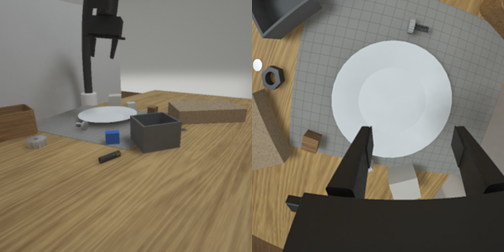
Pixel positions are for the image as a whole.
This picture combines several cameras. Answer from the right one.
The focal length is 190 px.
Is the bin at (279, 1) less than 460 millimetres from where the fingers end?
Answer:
yes
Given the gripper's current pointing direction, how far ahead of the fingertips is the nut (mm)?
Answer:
roughly 172 millimetres
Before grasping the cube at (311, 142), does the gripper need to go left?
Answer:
yes
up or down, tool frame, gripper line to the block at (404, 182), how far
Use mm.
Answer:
down by 200 millimetres
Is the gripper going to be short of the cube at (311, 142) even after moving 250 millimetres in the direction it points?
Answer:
no
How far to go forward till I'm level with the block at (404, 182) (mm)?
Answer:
roughly 116 millimetres
